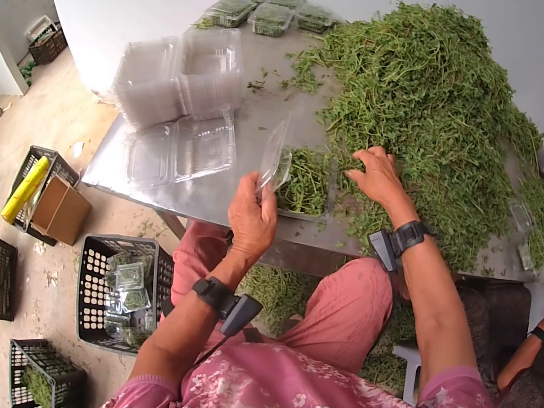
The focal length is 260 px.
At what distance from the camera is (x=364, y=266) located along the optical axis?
0.41 metres

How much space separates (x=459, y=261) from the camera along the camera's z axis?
42.6 cm

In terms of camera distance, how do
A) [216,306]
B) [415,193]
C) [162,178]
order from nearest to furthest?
[216,306], [162,178], [415,193]

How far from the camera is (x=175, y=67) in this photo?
38.2cm

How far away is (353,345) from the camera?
0.38m

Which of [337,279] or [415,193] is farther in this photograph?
[415,193]

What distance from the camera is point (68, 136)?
4.569 ft

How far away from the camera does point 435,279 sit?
31.3 cm

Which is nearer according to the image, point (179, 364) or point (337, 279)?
point (179, 364)

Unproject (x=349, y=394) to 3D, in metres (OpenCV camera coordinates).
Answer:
(0.082, 0.222, 0.235)

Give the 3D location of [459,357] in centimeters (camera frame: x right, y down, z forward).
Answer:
(21.3, 18.4, 20.9)

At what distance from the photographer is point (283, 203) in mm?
415

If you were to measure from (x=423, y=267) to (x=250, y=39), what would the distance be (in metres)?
0.70

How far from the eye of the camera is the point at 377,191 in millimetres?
397

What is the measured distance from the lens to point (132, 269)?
971 mm

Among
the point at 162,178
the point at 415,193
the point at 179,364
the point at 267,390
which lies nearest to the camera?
the point at 267,390

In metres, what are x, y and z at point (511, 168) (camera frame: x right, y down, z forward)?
(0.775, -0.114, 0.582)

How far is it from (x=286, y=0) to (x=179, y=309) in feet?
2.88

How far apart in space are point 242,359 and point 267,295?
856 millimetres

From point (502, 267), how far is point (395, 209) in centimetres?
41.0

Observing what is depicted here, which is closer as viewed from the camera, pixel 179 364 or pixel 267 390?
pixel 267 390

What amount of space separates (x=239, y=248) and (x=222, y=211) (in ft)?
0.29

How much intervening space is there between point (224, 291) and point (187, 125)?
12.80 inches
